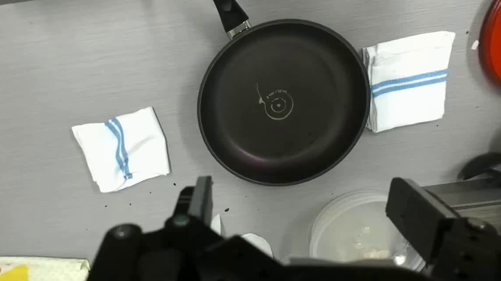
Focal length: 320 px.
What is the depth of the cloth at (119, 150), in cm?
67.5
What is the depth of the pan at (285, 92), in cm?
56.0
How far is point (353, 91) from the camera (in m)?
0.57
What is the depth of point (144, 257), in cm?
10.3
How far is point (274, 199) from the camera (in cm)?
72.2
